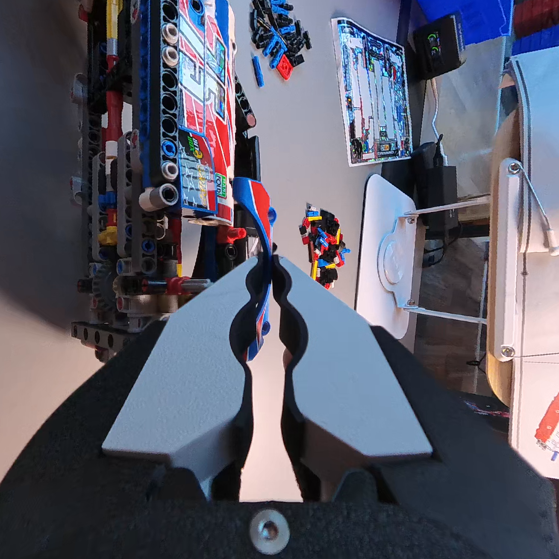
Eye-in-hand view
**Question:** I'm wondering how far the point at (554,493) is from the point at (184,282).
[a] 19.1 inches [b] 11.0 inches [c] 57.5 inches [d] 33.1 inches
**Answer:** [a] 19.1 inches

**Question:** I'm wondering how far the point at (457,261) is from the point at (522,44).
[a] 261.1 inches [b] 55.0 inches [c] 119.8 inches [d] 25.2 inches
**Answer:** [c] 119.8 inches

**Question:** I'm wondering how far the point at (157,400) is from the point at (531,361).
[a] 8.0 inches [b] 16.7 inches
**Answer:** [b] 16.7 inches

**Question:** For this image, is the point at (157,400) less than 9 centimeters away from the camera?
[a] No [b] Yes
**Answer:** [b] Yes

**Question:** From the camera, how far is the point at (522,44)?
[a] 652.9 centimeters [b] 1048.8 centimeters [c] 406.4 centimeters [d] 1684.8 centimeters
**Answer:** [c] 406.4 centimeters

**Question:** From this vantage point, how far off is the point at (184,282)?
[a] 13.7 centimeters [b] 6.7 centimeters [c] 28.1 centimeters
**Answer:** [a] 13.7 centimeters

